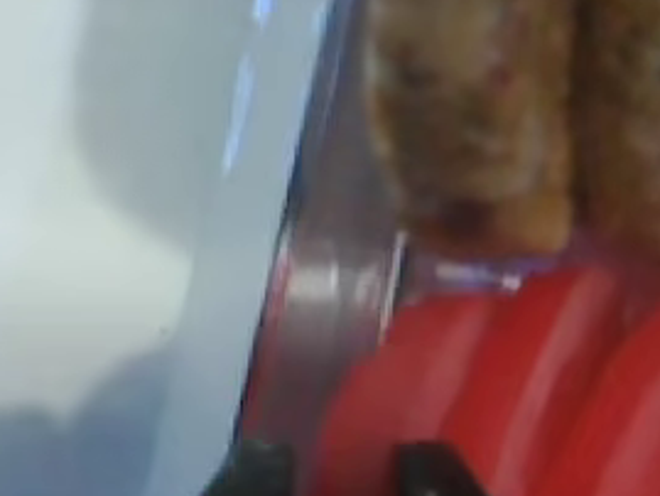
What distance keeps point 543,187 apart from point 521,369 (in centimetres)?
2.1

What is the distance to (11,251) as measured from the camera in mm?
172

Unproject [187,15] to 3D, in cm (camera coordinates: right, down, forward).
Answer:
(-2.0, -3.3, 17.2)

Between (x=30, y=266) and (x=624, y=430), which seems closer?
(x=624, y=430)

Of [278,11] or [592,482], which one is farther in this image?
[278,11]

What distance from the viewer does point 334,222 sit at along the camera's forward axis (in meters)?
0.18

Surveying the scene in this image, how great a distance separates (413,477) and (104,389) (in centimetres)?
8.0

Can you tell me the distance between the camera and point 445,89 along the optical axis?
0.10m

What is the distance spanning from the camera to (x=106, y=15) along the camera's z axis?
170mm

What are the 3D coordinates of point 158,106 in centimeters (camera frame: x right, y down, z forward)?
(-2.5, -2.0, 17.3)

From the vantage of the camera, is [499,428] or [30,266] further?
[30,266]

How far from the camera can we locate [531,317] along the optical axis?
0.446 ft

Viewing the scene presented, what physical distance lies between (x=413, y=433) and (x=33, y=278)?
74 mm

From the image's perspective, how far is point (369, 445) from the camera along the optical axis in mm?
118

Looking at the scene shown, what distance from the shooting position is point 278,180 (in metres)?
0.18

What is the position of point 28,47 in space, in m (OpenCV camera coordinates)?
(-0.042, -0.028, 0.169)

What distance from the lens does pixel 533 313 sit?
0.448 ft

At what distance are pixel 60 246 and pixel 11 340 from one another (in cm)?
1.5

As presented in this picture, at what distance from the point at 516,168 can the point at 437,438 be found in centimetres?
3.2

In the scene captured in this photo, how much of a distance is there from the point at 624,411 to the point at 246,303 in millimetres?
62

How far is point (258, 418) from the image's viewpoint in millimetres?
179
